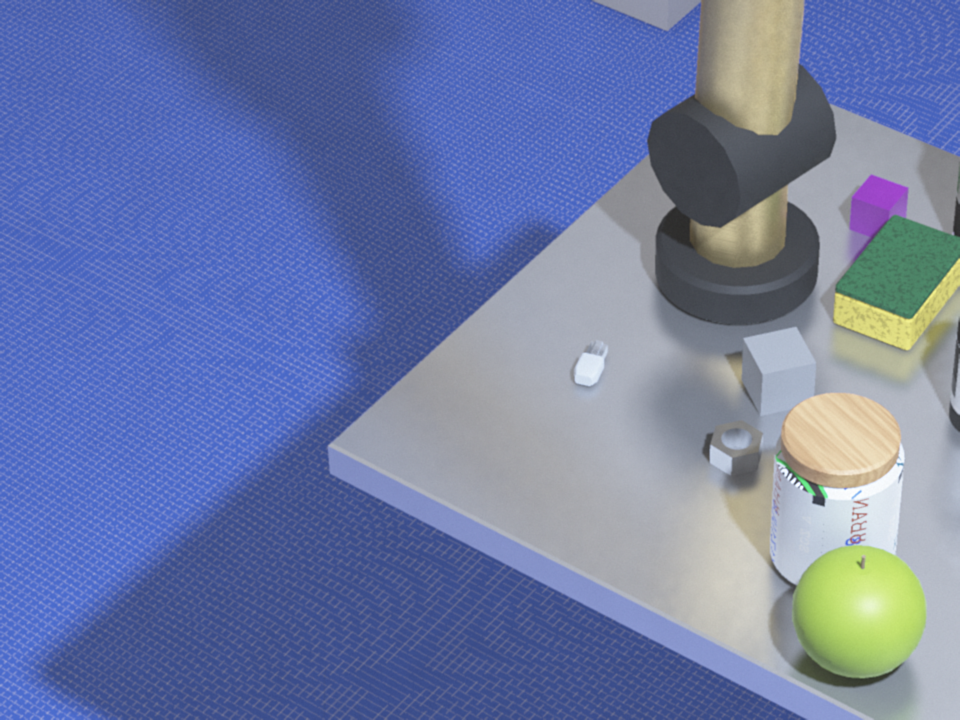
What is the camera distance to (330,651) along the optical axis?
286.2 centimetres

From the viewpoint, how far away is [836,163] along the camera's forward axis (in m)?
2.31

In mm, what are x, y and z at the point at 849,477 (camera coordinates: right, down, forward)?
(226, 72, 1919)

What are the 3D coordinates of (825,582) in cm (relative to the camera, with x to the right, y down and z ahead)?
(20.9, 13.5, 190.4)

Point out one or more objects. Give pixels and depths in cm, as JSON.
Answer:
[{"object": "plug", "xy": [591, 364], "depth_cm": 214.1}, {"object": "nut", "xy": [736, 438], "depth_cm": 208.9}]

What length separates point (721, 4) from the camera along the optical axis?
2.03 metres

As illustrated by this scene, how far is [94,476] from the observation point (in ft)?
9.97

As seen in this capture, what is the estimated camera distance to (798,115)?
2115mm

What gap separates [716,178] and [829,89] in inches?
54.70

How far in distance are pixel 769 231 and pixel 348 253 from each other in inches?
45.79

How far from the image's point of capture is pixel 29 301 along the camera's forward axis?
3.23 metres

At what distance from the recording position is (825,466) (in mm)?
1920

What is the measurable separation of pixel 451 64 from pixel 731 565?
5.188 ft

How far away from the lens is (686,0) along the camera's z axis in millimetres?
3552

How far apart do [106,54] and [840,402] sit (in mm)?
1747

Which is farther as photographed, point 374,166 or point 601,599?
point 374,166

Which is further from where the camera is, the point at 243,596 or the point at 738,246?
the point at 243,596

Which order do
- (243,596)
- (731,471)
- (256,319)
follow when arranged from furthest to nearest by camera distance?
1. (256,319)
2. (243,596)
3. (731,471)
